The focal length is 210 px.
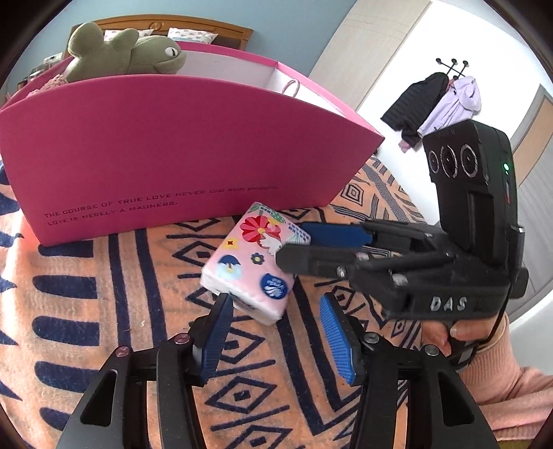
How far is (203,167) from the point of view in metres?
0.117

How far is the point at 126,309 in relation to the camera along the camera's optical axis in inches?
3.82

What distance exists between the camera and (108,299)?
3.70 inches

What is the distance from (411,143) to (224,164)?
155.6cm

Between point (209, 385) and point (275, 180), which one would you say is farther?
point (275, 180)

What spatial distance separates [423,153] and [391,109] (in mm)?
432

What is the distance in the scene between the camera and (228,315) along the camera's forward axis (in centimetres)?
10.3

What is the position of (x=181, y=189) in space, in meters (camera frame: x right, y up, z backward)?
(-0.061, 0.034, -0.123)

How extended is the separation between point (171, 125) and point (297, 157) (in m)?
0.092

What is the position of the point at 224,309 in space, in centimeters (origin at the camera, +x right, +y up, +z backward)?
(-2.7, -3.2, -10.0)

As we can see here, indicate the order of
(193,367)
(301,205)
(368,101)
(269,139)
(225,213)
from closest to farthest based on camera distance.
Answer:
(193,367) → (269,139) → (225,213) → (301,205) → (368,101)

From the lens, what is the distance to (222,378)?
101mm

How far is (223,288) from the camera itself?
11.7cm

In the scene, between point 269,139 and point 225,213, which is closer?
point 269,139

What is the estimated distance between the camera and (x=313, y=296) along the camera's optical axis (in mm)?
164

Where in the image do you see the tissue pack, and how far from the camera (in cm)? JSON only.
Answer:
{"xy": [250, 263], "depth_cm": 12.5}

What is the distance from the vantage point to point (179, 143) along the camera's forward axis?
0.095 metres

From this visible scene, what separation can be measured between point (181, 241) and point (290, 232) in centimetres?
7.9
